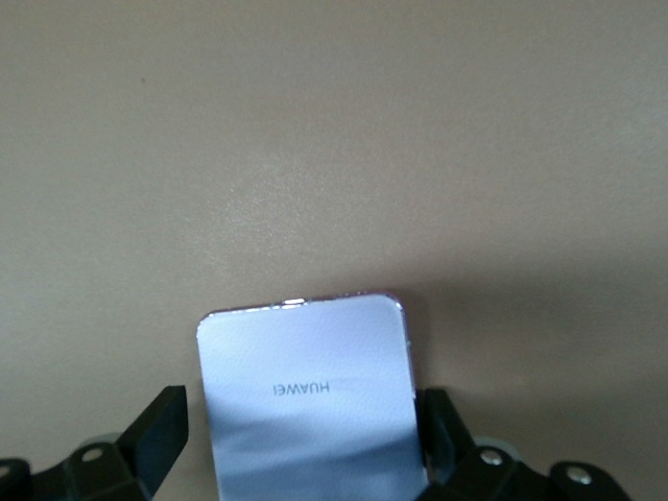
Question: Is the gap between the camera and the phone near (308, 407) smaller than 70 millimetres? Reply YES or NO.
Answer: NO

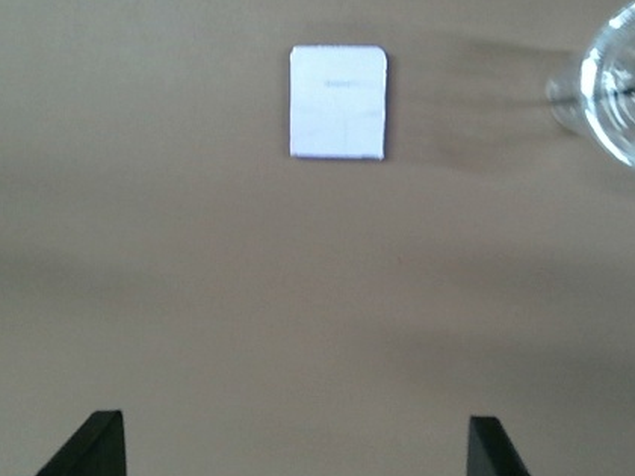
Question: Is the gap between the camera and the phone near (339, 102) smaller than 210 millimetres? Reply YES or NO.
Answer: NO

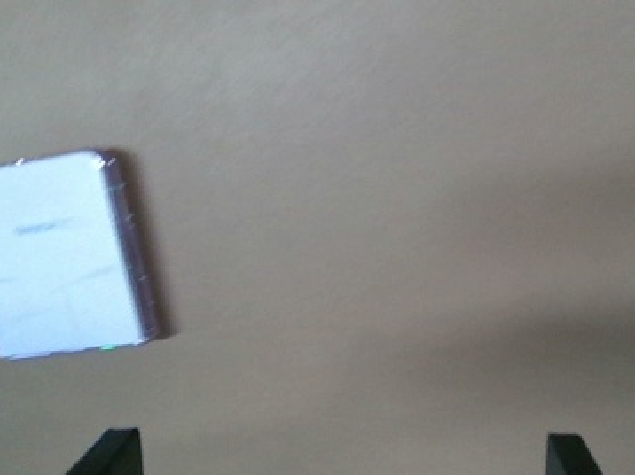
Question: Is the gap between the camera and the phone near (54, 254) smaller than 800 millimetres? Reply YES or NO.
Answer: YES

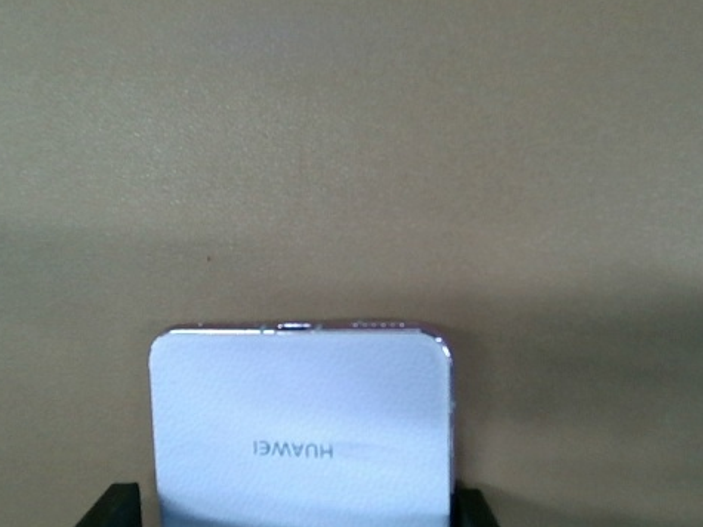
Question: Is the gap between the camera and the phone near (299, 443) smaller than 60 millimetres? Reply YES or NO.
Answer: NO

